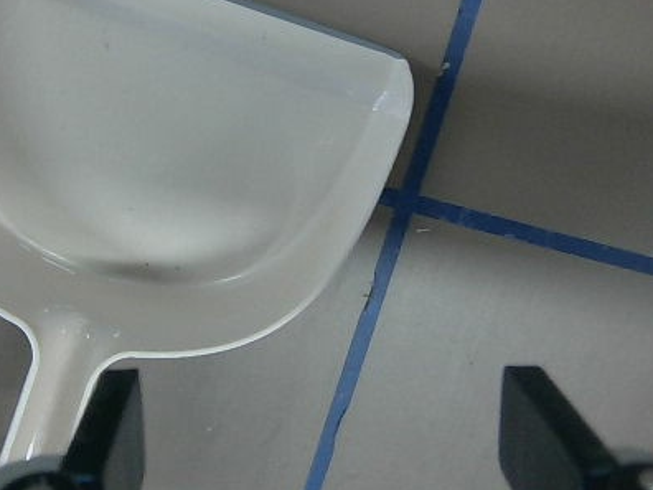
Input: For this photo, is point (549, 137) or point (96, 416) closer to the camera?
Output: point (96, 416)
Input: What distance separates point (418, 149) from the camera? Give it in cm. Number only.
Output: 40.4
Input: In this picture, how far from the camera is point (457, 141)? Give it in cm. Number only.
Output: 40.6
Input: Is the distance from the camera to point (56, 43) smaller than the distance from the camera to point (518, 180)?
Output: Yes.
